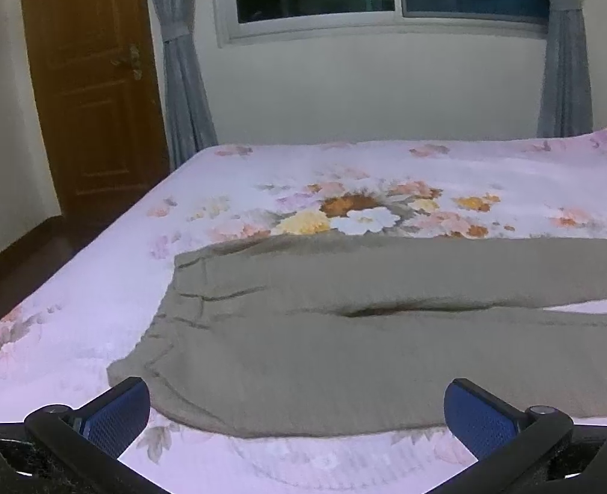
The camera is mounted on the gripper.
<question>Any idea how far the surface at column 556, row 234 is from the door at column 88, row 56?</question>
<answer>2.417 m</answer>
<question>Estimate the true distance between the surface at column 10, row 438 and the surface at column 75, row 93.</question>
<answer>2.684 m</answer>
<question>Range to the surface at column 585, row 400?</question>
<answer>0.398 m</answer>
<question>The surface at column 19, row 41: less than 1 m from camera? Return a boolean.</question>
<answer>false</answer>
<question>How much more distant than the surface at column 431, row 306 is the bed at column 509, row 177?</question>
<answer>0.485 m</answer>
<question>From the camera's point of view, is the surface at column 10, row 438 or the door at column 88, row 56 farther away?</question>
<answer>the door at column 88, row 56</answer>
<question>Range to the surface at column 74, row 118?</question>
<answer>2.321 m</answer>
